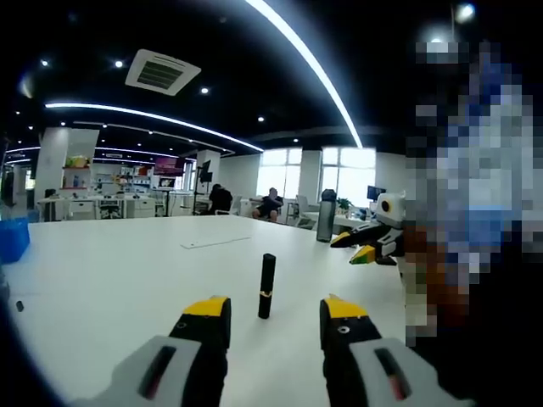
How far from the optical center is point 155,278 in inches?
11.31

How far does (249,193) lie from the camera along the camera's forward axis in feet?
20.145

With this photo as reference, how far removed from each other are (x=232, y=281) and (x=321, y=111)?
3.845 meters

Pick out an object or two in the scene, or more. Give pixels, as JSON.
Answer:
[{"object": "white tabletop", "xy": [111, 271]}]

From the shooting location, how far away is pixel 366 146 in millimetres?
4154

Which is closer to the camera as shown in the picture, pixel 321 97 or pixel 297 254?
pixel 297 254

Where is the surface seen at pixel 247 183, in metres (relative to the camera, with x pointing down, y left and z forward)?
(-1.083, 0.961, 6.196)

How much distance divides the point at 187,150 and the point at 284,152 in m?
3.687

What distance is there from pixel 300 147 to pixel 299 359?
573.1cm

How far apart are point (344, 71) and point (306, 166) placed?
11.395 ft

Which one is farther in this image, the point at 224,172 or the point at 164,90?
the point at 224,172

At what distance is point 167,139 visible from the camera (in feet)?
16.110

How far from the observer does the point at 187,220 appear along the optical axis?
0.978m

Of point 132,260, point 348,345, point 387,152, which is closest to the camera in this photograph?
point 348,345

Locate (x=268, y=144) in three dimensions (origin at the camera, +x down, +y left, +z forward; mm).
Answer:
(-2341, 204, 5688)

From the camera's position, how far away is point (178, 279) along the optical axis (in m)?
0.310

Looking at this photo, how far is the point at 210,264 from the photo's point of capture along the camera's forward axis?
41.3cm

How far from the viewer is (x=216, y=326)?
0.241 feet
